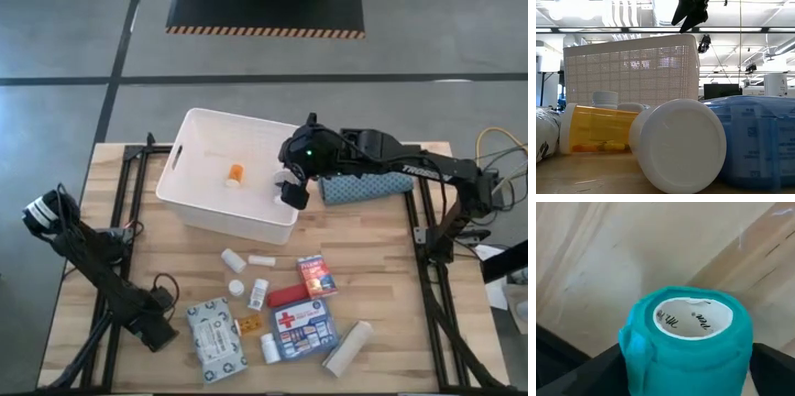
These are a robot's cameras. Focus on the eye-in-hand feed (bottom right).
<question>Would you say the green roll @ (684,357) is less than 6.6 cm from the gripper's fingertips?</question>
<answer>Yes</answer>
